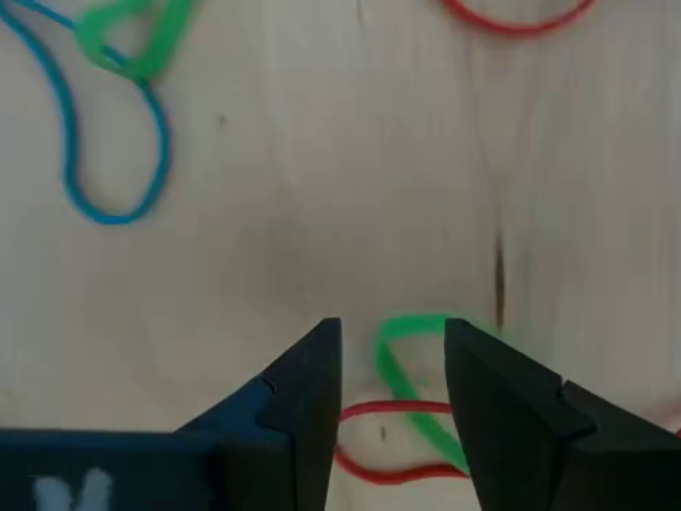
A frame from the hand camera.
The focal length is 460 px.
camera range to pixel [542, 242] (millimeters): 116
pixel [132, 236] camera range (millimeters): 120
range pixel [578, 94] to pixel [132, 236] (millimeters): 116
camera depth of pixel [217, 264] (millimeters): 121
distance from camera to pixel [483, 68] (millimeters): 107
pixel [348, 364] depth estimate (millimeters): 125
Distance (pixel [217, 264], pixel [483, 68]) (millimeters): 81
line length pixel [348, 364] to pixel [542, 242] (millimeters): 60
